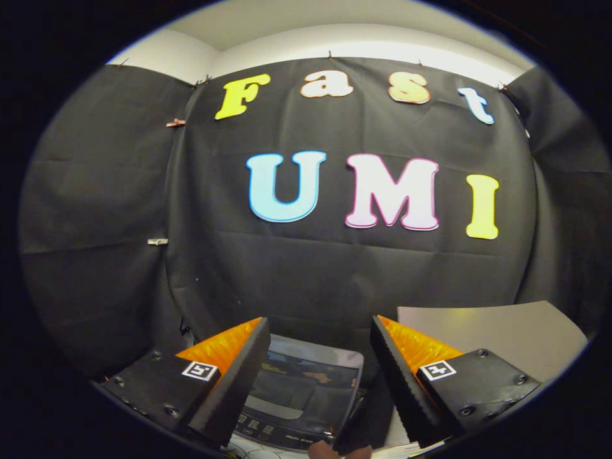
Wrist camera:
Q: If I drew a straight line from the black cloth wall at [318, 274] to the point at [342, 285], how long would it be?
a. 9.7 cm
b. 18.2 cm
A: a
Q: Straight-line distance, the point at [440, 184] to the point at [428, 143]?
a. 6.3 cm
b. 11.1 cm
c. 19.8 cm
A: c
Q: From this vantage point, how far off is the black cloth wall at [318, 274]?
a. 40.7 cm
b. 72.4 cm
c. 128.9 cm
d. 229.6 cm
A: b
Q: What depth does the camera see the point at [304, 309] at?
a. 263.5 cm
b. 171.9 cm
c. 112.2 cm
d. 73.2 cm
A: d
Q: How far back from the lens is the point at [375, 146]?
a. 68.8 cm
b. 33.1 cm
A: a
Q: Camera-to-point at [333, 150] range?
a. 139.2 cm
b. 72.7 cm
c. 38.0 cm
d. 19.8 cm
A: b
